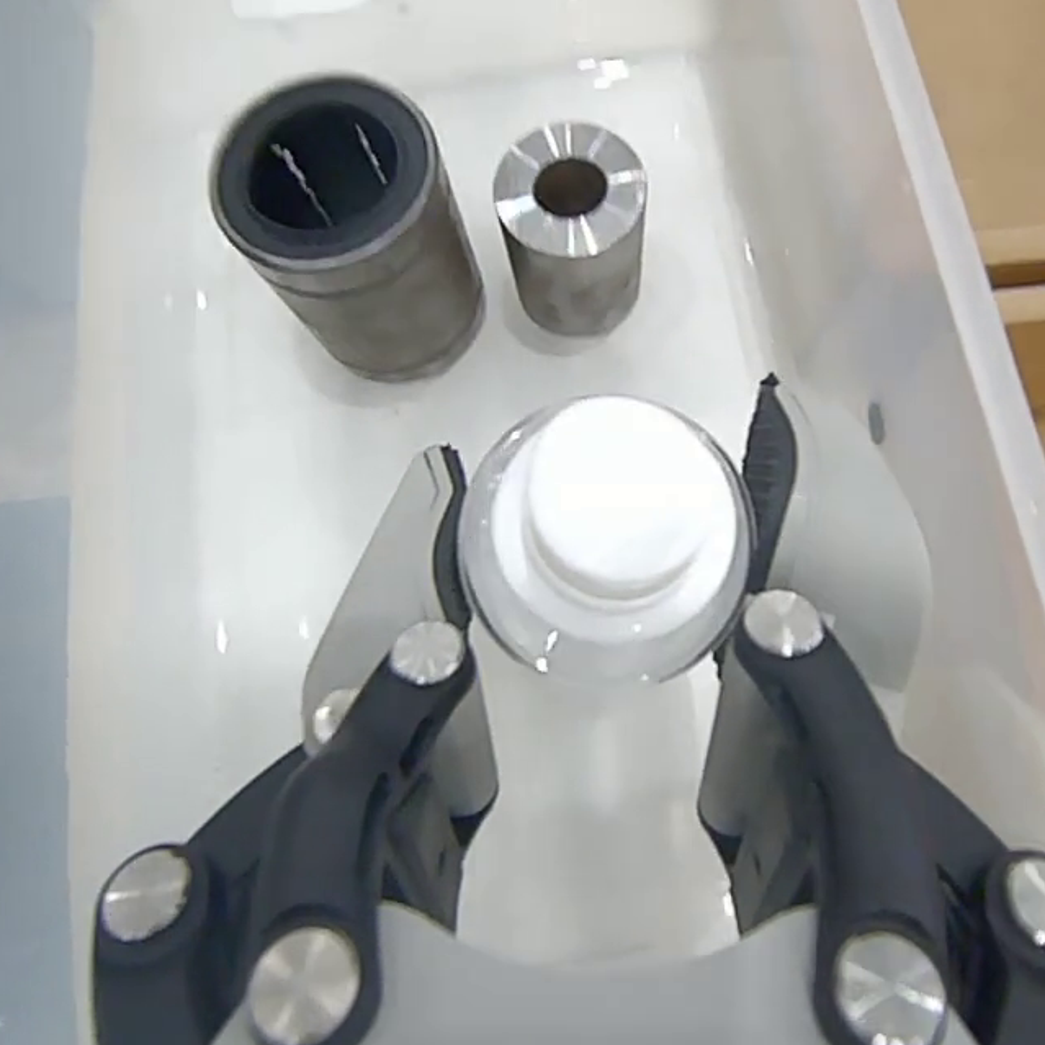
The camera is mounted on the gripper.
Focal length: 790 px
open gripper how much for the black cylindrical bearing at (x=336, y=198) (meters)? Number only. 0.048
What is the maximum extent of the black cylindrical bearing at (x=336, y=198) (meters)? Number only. 0.078
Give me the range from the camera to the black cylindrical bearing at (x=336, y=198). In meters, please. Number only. 0.207
